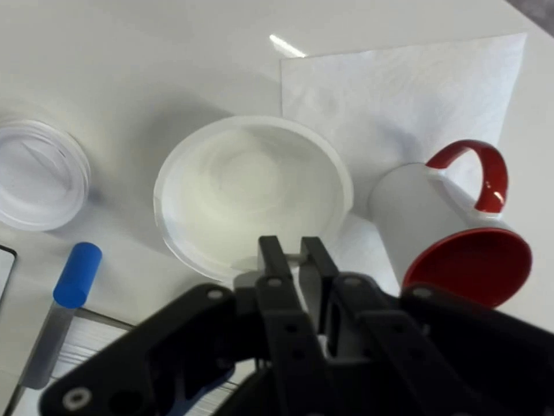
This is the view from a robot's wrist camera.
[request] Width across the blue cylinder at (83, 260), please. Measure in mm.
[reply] around 28 mm
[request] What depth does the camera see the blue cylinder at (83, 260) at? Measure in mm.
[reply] around 392 mm
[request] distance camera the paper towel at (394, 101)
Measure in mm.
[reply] around 335 mm
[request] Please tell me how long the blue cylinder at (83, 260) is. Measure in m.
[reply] around 0.07 m
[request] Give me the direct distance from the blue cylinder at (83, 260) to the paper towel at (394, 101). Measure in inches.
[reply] around 12 in
